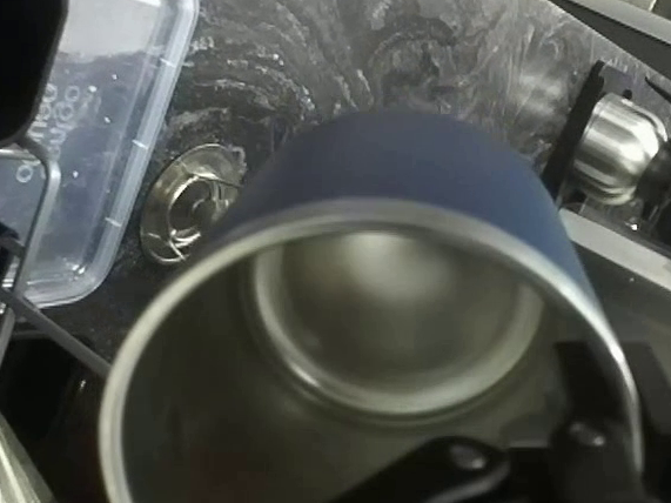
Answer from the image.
Next, the distance between the counter at 360,0 and the surface at 54,461.
(A) 419 mm
(B) 604 mm
=> A
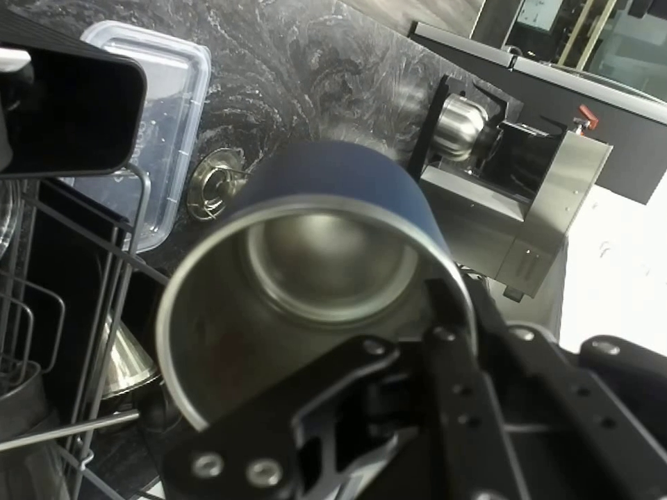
Next, the distance between the surface at 34,305 and the surface at 59,469.
(A) 73 mm
(B) 111 mm
(C) 48 mm
(D) 167 mm
=> B
